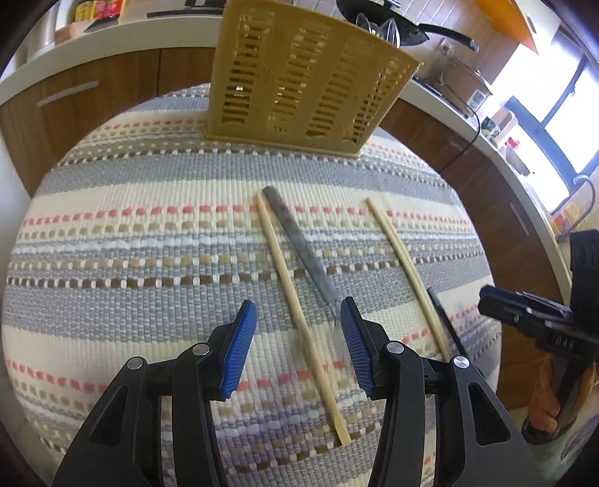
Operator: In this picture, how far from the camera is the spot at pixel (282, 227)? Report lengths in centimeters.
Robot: It's about 17.3 cm away.
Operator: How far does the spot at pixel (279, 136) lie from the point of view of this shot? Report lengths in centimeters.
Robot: The camera is 20.8 cm from the spot at pixel (279, 136).
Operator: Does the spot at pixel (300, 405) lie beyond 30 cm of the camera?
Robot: nope
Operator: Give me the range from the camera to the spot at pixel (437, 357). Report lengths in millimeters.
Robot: 162 mm from the camera.
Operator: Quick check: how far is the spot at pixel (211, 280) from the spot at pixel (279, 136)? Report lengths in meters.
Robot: 0.153 m or so.
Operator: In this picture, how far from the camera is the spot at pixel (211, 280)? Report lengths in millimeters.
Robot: Depth: 137 mm.
